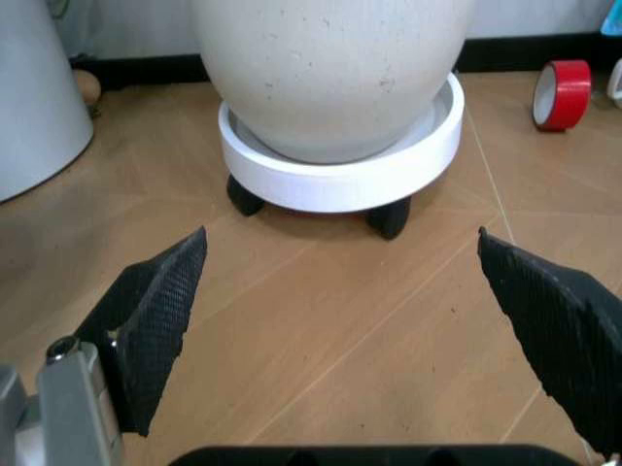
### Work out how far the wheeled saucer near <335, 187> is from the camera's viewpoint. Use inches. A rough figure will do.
16 inches

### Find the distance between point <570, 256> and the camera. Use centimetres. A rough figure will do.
41 centimetres

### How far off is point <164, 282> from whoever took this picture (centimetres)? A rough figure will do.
9 centimetres

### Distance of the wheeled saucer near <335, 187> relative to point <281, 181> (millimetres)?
73 millimetres

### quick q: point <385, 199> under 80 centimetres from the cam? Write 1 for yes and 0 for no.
1

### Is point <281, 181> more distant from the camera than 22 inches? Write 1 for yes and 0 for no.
0

